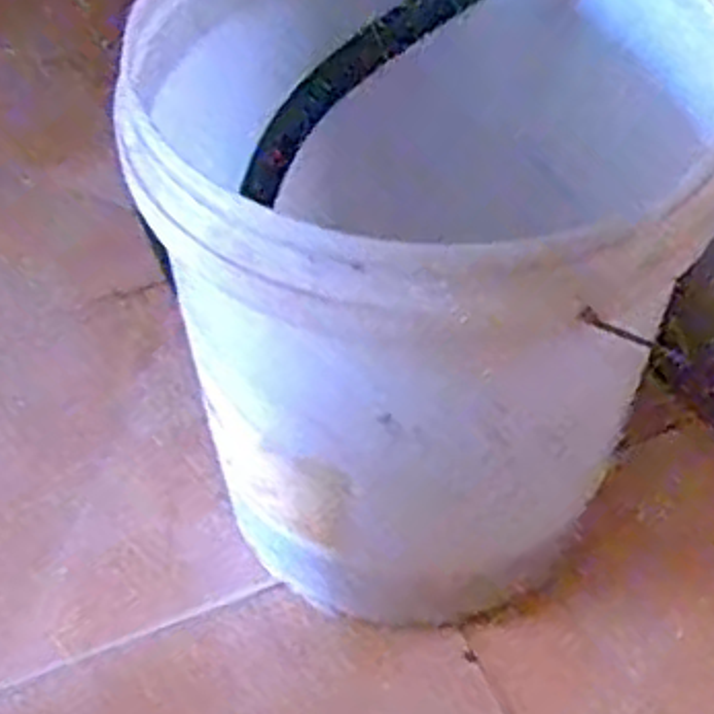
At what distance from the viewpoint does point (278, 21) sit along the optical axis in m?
0.67

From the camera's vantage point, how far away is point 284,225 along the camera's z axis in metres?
0.52

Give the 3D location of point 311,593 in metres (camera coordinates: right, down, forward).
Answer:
(-0.029, 0.154, 0.768)

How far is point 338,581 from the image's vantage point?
0.73 m

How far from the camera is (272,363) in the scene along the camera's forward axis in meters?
0.59

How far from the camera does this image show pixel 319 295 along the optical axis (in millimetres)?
535

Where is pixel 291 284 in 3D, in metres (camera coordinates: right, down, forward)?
(-0.029, -0.033, 0.534)

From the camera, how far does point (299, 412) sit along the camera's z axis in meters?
0.61

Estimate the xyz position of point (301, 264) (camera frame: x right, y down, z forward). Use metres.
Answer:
(-0.024, -0.041, 0.524)

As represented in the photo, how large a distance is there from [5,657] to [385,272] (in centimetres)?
41.9

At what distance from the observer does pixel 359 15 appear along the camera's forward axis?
0.69 m

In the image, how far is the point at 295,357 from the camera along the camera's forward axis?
0.58 m

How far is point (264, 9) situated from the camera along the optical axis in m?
0.66
